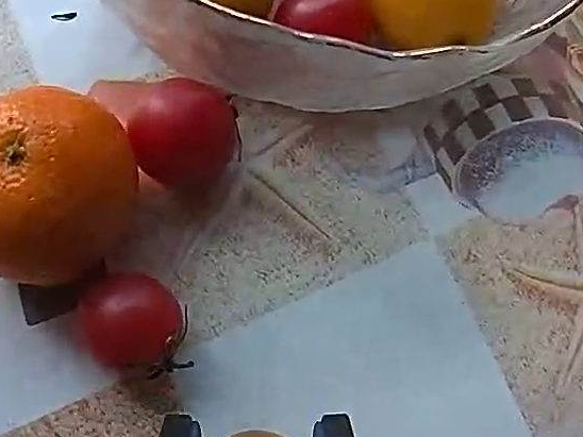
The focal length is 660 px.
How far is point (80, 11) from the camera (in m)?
0.15
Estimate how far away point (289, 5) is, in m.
0.13
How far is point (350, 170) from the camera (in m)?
0.15
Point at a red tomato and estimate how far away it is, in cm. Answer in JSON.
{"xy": [183, 127], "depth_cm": 12.7}
